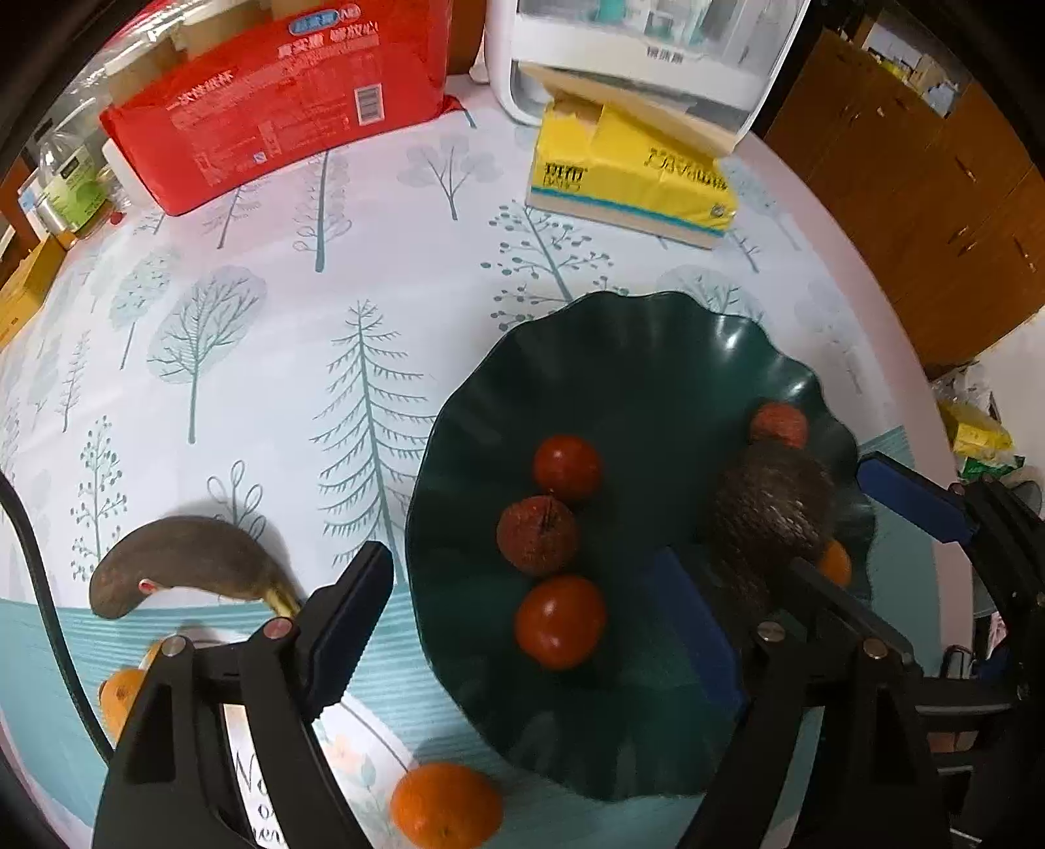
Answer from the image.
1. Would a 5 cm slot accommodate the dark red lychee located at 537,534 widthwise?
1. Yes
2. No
1
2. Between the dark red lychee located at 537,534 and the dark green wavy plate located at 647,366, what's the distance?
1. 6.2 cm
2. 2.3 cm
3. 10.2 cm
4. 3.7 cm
3
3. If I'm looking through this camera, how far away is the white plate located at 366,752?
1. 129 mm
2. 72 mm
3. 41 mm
1
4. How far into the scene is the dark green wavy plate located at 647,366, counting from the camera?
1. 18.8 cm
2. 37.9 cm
1
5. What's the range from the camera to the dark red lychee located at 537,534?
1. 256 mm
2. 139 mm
2
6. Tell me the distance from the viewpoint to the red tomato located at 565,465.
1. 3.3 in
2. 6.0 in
2
